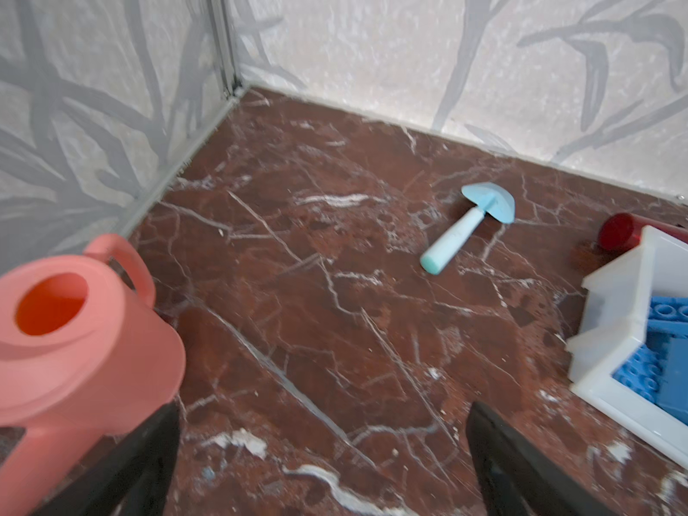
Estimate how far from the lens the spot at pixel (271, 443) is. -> The spot at pixel (271, 443) sits about 24.7cm away.
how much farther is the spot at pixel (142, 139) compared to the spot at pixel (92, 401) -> Close to 23.3cm.
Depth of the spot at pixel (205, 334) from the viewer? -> It's 28.4cm away.
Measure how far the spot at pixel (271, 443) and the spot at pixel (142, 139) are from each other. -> roughly 41.4cm
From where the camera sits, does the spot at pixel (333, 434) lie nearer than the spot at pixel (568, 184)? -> yes
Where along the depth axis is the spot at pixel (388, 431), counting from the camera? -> It's roughly 26.5cm from the lens.
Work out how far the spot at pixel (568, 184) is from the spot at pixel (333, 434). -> I'd say 48.1cm.
